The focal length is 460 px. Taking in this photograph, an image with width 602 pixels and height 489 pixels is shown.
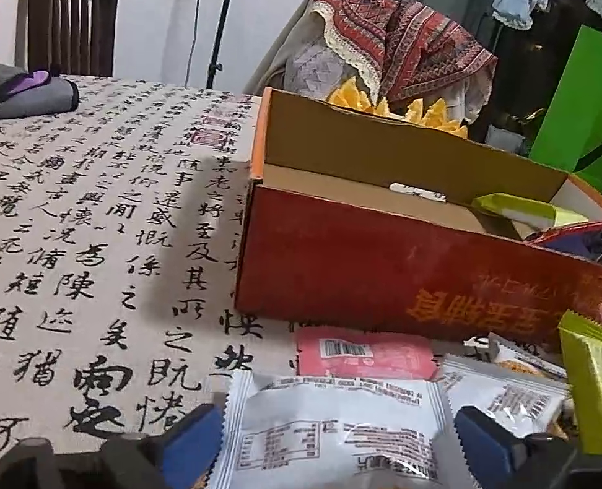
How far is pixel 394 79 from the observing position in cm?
110.4

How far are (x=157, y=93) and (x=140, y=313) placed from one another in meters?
0.470

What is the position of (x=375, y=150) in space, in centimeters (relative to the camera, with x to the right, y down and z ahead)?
(6.8, -8.9, 42.3)

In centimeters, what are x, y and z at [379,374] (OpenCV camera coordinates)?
(3.6, 6.0, 20.6)

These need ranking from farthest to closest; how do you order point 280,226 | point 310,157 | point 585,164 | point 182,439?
point 585,164
point 310,157
point 280,226
point 182,439

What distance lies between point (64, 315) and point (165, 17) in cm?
174.6

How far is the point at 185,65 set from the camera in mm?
1732

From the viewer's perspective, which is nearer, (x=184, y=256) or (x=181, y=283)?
(x=181, y=283)

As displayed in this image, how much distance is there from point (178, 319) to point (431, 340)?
0.136m

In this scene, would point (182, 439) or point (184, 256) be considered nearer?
point (182, 439)

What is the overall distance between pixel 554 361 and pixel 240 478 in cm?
21.5

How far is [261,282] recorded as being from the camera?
0.221m

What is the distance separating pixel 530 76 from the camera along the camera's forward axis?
2.716m

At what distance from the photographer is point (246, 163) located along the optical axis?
0.422 metres

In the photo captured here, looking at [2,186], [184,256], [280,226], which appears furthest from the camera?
[2,186]

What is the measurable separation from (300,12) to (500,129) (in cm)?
255.2

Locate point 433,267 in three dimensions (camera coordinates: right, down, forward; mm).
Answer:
(64, 10, 218)

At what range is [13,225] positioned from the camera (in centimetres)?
25.8

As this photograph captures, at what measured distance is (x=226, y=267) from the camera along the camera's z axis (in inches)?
10.58

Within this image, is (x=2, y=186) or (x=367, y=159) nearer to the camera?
(x=2, y=186)

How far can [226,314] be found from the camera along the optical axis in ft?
0.757

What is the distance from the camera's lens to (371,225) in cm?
20.5

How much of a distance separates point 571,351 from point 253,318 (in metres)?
0.161
